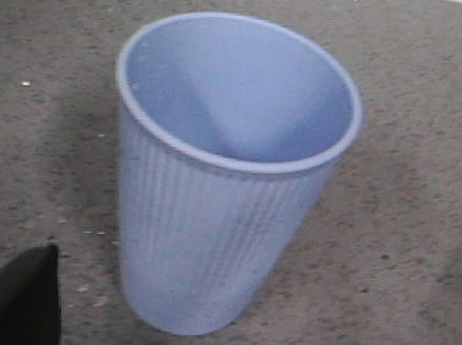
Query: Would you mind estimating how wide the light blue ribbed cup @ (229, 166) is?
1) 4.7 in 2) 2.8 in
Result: 2
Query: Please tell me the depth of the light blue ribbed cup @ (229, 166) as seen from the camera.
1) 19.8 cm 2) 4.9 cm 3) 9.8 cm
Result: 1
